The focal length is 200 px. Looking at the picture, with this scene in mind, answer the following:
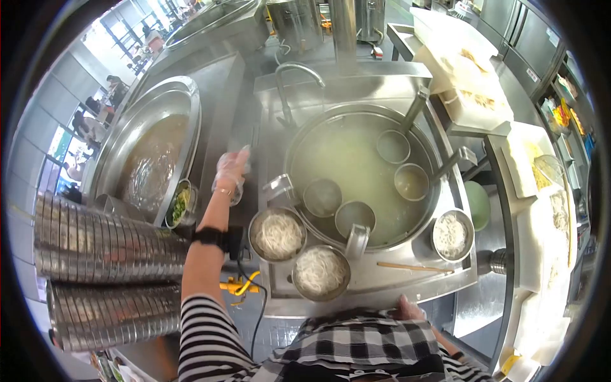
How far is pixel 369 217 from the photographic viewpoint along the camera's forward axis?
601 mm

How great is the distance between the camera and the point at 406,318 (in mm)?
388

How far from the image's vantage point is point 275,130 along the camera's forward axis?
0.71 metres

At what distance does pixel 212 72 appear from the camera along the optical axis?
829 mm

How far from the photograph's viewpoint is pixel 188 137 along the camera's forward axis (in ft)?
1.92

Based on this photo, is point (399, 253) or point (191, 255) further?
point (399, 253)

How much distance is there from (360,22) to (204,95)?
2068 mm

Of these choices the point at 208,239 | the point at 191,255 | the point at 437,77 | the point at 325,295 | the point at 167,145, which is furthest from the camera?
the point at 167,145

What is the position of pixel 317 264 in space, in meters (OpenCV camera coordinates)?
(0.031, 0.197, 0.504)

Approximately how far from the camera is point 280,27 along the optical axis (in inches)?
63.60

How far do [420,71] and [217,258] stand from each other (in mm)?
839

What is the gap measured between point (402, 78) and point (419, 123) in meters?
0.20

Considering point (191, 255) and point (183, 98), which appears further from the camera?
point (183, 98)

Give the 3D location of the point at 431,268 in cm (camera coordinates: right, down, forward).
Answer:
(39.5, 24.0, 48.8)

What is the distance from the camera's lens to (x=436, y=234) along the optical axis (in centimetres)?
48.3

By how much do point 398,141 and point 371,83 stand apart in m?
0.26

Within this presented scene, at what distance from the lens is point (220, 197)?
384 millimetres

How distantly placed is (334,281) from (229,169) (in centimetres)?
39.5

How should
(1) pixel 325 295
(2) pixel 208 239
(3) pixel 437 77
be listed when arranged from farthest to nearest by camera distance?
(3) pixel 437 77 > (1) pixel 325 295 > (2) pixel 208 239

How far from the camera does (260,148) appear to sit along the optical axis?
0.70 m

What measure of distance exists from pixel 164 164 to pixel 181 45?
149.7cm

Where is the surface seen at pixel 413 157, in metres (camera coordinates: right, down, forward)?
(0.391, -0.123, 0.628)

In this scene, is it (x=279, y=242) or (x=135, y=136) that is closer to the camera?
(x=279, y=242)
